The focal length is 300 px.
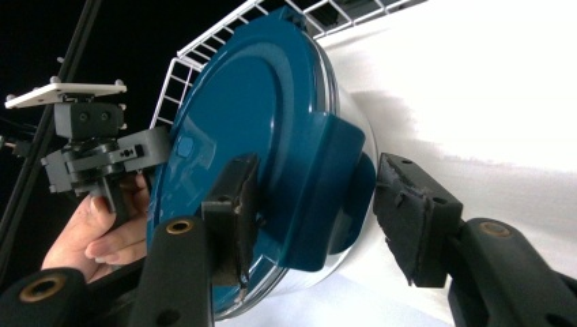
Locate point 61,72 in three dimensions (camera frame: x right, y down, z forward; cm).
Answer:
(-71.9, -28.7, 93.3)

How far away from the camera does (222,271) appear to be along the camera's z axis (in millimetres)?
75

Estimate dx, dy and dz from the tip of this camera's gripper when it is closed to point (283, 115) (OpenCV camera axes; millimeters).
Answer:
(-11, -25, 5)

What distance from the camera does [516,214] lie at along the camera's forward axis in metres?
0.252

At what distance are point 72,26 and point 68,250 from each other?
3.346 feet

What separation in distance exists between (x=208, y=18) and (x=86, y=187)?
4.053 feet

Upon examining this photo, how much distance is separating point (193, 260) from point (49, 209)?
46.38 inches

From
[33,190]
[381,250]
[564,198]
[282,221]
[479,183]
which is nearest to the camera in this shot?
[282,221]

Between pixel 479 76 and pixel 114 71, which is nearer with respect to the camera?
pixel 479 76

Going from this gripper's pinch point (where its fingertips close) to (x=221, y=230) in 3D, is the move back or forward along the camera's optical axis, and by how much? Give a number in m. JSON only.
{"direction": "back", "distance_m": 0.041}

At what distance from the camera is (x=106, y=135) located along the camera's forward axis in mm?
271

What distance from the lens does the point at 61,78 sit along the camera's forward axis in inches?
36.68

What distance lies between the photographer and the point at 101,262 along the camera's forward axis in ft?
0.817

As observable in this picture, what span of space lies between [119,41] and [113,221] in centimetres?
103.2

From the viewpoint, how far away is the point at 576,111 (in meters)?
0.242

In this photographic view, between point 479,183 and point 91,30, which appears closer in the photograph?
point 479,183

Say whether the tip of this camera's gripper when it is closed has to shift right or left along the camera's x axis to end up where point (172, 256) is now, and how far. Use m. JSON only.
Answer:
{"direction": "left", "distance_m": 0.032}

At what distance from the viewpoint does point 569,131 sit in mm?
241

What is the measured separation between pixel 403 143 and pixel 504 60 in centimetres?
12.6

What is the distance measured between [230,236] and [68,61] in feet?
3.811

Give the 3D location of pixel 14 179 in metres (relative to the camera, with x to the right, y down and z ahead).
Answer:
(-0.853, 0.050, 0.915)

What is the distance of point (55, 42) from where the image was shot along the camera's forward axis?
94.4 cm

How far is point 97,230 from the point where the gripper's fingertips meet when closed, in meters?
0.217

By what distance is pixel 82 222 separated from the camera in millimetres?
251

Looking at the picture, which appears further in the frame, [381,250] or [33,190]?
[33,190]

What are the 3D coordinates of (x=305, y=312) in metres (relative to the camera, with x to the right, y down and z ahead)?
(0.024, 0.207, 0.408)

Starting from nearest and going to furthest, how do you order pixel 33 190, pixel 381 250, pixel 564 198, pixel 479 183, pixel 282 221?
1. pixel 282 221
2. pixel 564 198
3. pixel 479 183
4. pixel 381 250
5. pixel 33 190
